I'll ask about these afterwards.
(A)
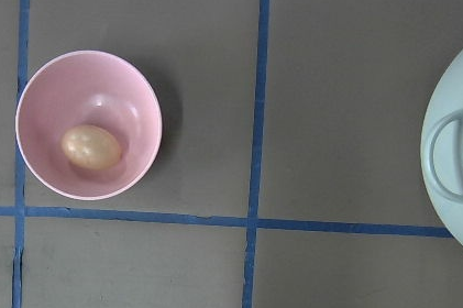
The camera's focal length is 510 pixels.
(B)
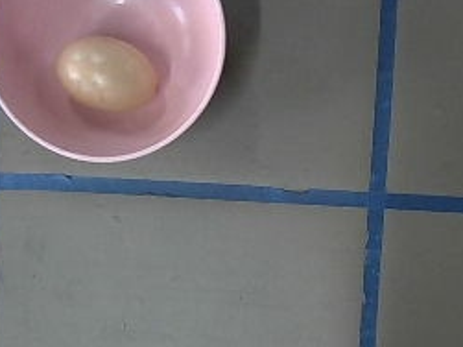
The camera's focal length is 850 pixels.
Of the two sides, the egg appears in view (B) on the left.
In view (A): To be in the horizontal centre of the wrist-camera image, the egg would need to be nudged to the right.
